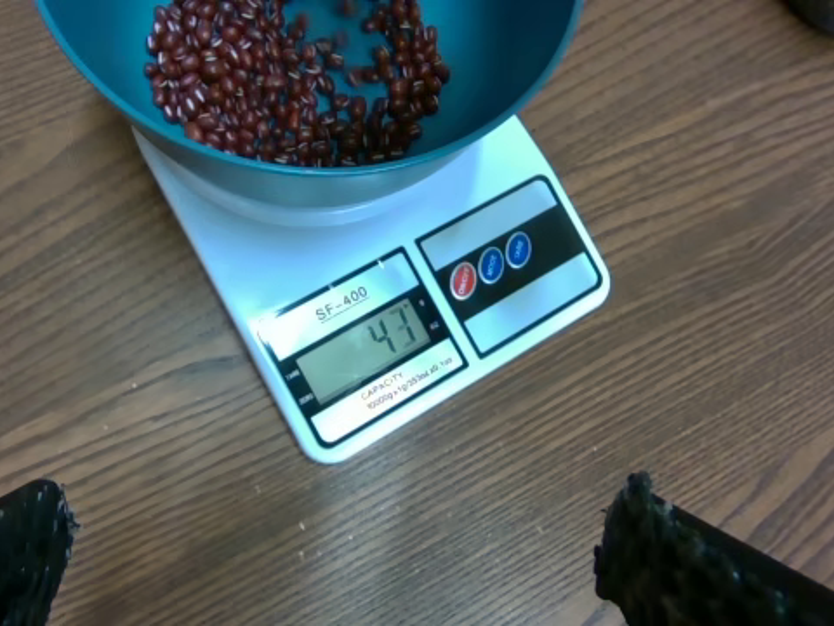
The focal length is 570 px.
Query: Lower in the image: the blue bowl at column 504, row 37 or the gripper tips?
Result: The gripper tips are lower in the image.
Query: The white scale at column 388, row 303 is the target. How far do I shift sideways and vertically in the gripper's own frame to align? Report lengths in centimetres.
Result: You'd move 1.8 centimetres right and 2.4 centimetres down.
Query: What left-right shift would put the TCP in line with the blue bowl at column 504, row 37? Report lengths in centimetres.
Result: Best guess: 5.8 centimetres right.
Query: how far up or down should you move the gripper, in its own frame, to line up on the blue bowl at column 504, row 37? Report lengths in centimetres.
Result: Shift 7.3 centimetres up.
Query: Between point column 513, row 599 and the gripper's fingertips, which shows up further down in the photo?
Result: Point column 513, row 599 is further down in the photo.
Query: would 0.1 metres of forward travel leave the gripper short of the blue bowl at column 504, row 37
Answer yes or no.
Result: yes
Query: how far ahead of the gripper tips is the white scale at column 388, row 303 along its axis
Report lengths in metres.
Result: 0.135 metres along the approach axis.
